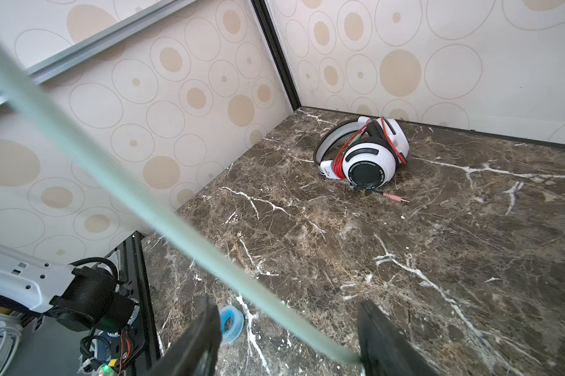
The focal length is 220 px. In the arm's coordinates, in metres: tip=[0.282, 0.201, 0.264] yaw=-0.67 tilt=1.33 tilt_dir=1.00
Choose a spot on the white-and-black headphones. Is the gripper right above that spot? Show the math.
White-and-black headphones: at (366, 159)
Going straight down, the gripper lands: below the picture
Gap right in the picture: about 0.088 m
Gap up in the picture: about 0.284 m
Picture right, in the arm's axes = (cos(yaw), sin(yaw)) = (cos(-0.67), sin(-0.67)) = (0.784, -0.621)
Picture up, in the arm's axes = (-sin(yaw), cos(yaw)) = (0.621, 0.784)
Move = gap right * picture right + gap up * picture up = 0.088 * (0.784, -0.621) + 0.284 * (0.621, 0.784) = (0.245, 0.168) m
Goal = tip + move = (0.282, 0.201) + (0.245, 0.168) = (0.527, 0.369) m
Distance to move = sqrt(0.245^2 + 0.168^2) = 0.297 m
Lined up (within 0.02 m)? 0.297 >= 0.02, so no
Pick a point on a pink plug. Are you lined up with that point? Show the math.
Pink plug: at (394, 197)
Going straight down, the gripper lands: below the picture
Gap right in the picture: about 0.122 m
Gap up in the picture: about 0.255 m
Picture right, in the arm's axes = (cos(yaw), sin(yaw)) = (cos(-0.67), sin(-0.67)) = (0.784, -0.621)
Picture up, in the arm's axes = (-sin(yaw), cos(yaw)) = (0.621, 0.784)
Move = gap right * picture right + gap up * picture up = 0.122 * (0.784, -0.621) + 0.255 * (0.621, 0.784) = (0.254, 0.124) m
Goal = tip + move = (0.282, 0.201) + (0.254, 0.124) = (0.536, 0.325) m
Distance to move = sqrt(0.254^2 + 0.124^2) = 0.283 m
Lined up (within 0.02 m)? 0.283 >= 0.02, so no
